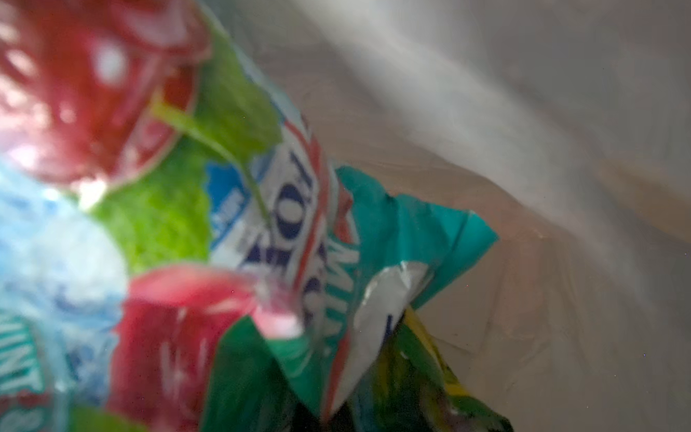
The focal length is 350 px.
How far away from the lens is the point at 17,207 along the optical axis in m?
0.05

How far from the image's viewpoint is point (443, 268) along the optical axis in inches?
4.14

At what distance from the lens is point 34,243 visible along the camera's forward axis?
0.05 meters

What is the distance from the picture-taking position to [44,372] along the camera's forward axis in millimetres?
61

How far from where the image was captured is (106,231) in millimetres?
53

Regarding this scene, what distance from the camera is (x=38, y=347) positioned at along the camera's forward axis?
0.194 ft

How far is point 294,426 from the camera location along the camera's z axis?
7.8cm

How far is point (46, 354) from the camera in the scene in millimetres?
60

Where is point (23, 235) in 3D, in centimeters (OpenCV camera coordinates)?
(-4.8, 0.3, 4.9)

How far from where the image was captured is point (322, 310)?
0.08 meters
